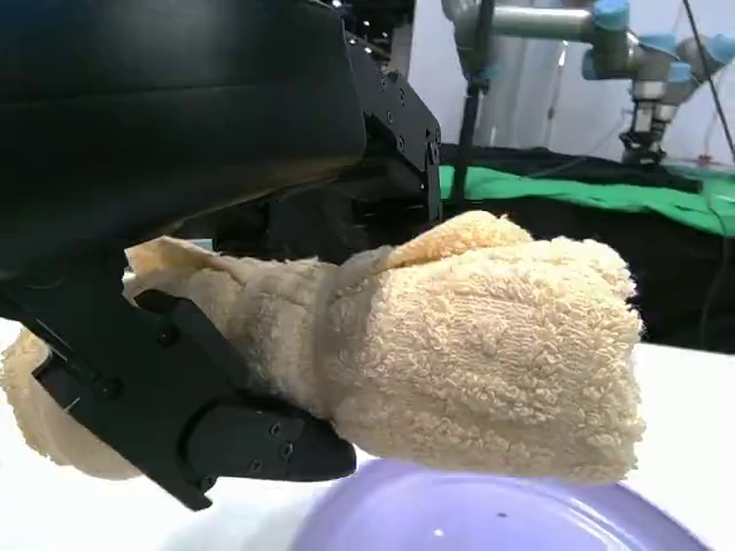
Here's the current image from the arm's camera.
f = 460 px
Where along the depth axis is the surface at (710, 385), counting from the camera in cm? Answer in a sentence.
Measured from the camera, the surface at (710, 385) is 38.0 cm away.
Find the plate. Give the pixel, then the depth in cm. Don't guess: give can't see it if it isn't shown.
(505, 524), 23.5 cm
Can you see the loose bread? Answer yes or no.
No.
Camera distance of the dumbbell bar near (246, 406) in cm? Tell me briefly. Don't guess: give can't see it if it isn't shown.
can't see it
